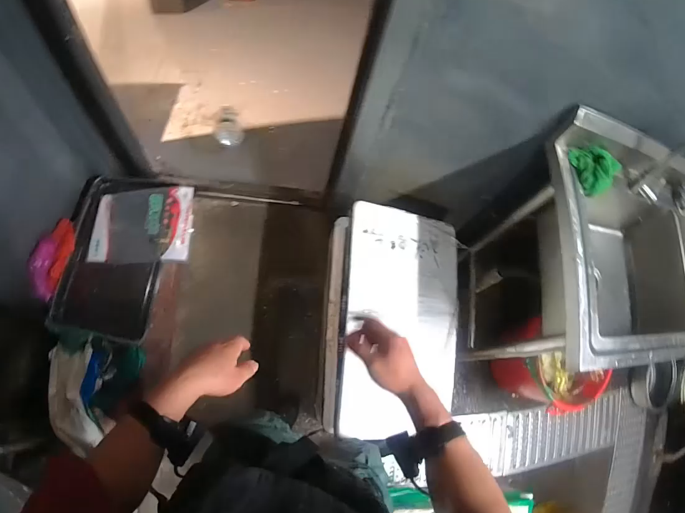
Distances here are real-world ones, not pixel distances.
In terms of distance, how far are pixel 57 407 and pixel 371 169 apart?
1301 mm

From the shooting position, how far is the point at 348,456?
78.3cm

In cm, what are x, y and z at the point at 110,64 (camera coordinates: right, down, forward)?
(-133.5, -113.0, 173.7)

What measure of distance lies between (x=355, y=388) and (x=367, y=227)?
470 mm

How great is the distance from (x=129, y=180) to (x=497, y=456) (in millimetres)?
1881

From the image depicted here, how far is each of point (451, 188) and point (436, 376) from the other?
0.626 metres

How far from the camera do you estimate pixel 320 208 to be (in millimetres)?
1539

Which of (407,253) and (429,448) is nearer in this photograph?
(429,448)

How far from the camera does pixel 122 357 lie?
112.6 cm

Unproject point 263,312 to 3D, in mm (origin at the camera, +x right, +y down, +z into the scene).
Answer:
(-294, 212, 1401)

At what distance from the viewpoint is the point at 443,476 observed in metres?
0.397

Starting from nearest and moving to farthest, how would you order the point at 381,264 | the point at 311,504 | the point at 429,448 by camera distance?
the point at 311,504 → the point at 429,448 → the point at 381,264

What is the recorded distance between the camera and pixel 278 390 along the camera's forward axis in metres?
1.311

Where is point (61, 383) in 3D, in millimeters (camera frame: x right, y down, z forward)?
(-880, 428, 935)

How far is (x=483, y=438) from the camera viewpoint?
1.423 meters

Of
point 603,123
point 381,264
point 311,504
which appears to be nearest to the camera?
point 311,504

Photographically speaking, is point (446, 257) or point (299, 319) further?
point (299, 319)

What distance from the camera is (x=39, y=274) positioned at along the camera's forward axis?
99.1 centimetres

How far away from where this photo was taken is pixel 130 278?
114.0 cm

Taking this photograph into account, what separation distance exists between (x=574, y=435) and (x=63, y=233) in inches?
94.13

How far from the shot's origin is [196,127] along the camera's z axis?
1742 mm

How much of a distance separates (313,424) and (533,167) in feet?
3.777

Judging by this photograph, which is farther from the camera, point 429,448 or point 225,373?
point 225,373
